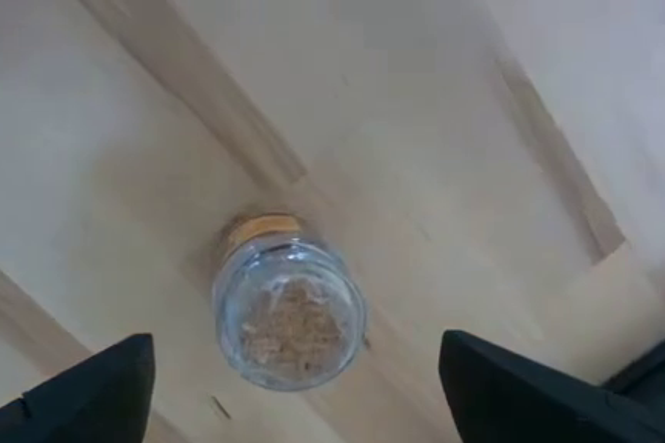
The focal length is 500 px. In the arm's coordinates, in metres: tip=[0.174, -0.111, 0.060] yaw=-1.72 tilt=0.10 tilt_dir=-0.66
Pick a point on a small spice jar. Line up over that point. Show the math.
Small spice jar: pixel (290, 309)
Going straight down, the gripper lands at: (301, 333)
Offset right in the image: about -0.003 m
Offset up in the image: about 0.007 m
Image right, in the arm's axes = (cos(yaw), sin(yaw)) = (cos(-1.72), sin(-1.72)) = (-0.149, -0.989)
Image up, in the arm's axes = (-sin(yaw), cos(yaw)) = (0.989, -0.149)
Move = offset right * image right + offset up * image up = -0.003 * (-0.149, -0.989) + 0.007 * (0.989, -0.149) = (0.007, 0.002) m
Target = tip + move = (0.174, -0.111) + (0.007, 0.002) = (0.181, -0.109) m
Distance to move = sqrt(0.007^2 + 0.002^2) = 0.007 m
Lined up to begin with (within 0.02 m)? 0.007 < 0.02, so yes
